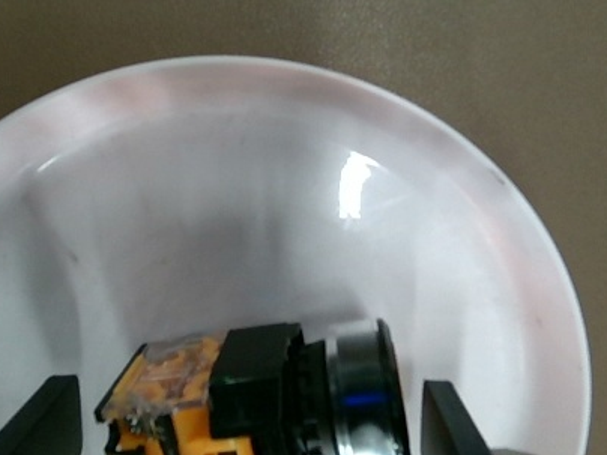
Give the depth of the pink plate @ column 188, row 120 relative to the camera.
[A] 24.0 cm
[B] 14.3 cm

[B] 14.3 cm

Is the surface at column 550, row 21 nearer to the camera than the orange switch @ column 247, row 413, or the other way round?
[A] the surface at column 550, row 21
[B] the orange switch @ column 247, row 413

[B] the orange switch @ column 247, row 413

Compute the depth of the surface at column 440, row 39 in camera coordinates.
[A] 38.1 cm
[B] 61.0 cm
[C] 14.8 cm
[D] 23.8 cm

[C] 14.8 cm

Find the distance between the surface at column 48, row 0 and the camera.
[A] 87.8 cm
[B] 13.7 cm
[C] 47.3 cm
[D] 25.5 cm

[B] 13.7 cm

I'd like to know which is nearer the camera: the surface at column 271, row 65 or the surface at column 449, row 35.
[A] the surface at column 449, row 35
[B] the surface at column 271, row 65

[B] the surface at column 271, row 65

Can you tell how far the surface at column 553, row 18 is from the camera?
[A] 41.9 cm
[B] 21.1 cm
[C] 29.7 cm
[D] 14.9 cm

[D] 14.9 cm

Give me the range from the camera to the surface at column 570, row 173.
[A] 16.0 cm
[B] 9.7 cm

[A] 16.0 cm

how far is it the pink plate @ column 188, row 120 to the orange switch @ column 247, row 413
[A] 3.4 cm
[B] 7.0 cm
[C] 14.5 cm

[B] 7.0 cm

